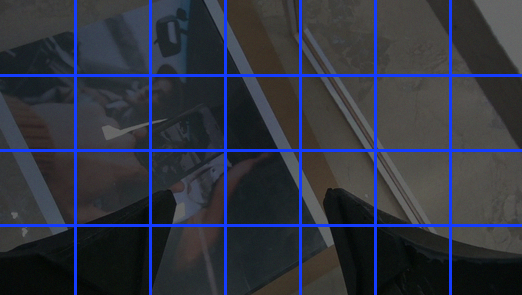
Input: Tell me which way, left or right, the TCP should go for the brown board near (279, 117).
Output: right
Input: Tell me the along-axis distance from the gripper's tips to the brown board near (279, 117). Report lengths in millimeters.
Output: 195
